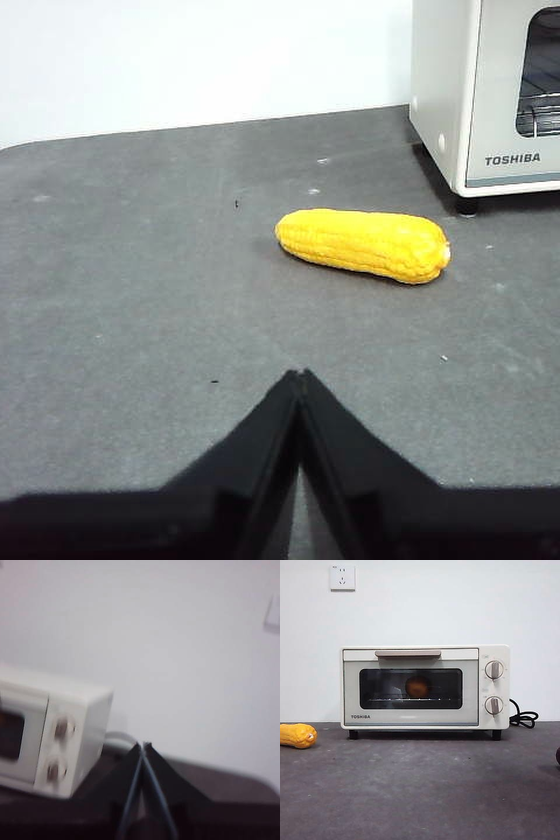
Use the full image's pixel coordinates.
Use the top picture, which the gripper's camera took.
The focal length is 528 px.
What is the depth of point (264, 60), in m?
0.69
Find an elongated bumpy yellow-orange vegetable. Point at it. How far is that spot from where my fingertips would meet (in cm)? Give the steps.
Where the fingertips would meet: at (302, 407), depth: about 12.3 cm
Elongated bumpy yellow-orange vegetable: at (363, 244), depth: about 36.0 cm
Ahead = object depth - fingertip depth = 36.0 - 12.3 = 23.7 cm
Right of the fingertips: about 4.3 cm
Down from the fingertips: about -5.4 cm
Distance = sqrt(ahead^2 + right^2 + down^2) = sqrt(23.7^2 + 4.3^2 + (-5.4)^2) = 24.7 cm
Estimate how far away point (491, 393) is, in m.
0.28
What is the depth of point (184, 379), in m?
0.31
